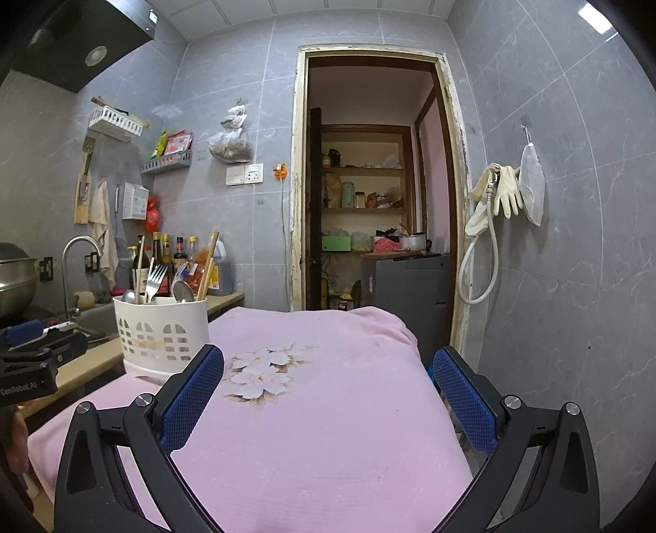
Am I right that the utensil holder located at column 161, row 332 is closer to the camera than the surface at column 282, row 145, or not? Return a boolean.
true

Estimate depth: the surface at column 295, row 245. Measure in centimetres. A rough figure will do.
about 101 cm

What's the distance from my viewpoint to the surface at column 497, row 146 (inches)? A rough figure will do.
about 30 in

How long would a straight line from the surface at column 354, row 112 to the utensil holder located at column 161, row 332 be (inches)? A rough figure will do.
about 96 in

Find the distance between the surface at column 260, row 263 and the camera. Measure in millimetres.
about 1021 mm

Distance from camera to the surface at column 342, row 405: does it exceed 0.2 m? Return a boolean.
true

